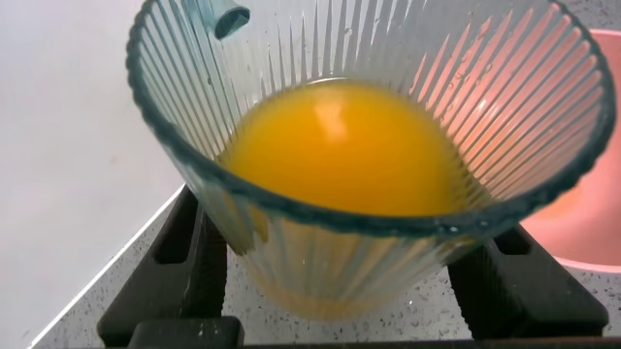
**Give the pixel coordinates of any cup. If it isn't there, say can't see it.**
<368, 144>

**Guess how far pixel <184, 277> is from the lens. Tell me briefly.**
The scene depth at pixel <184, 277> is 2.7 in.

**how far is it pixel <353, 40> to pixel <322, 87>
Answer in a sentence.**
The vector from pixel <353, 40> to pixel <322, 87> has a length of 0.8 in.

